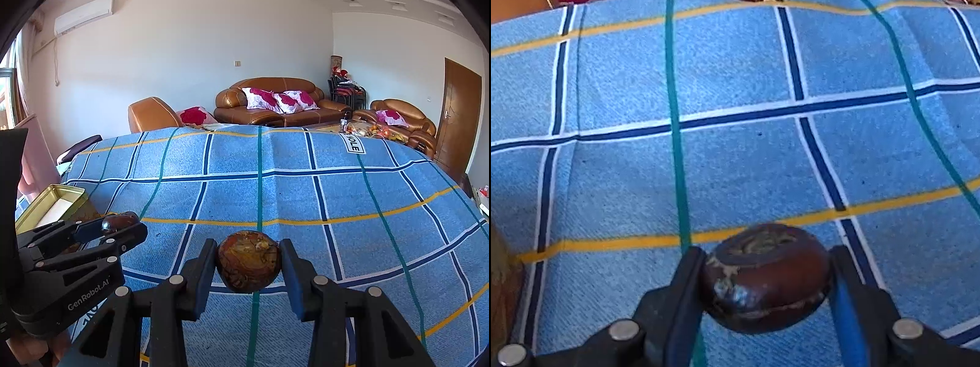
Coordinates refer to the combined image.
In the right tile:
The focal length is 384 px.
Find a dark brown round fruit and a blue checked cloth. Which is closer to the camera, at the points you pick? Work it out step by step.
Dark brown round fruit: pixel (766, 276), depth ≈ 9.6 cm
Blue checked cloth: pixel (840, 134), depth ≈ 23.0 cm
Compare the depths: 9.6 < 23.0
Closer to the camera: dark brown round fruit
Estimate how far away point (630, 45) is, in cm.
23.5
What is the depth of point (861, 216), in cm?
18.7
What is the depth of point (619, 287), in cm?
15.3
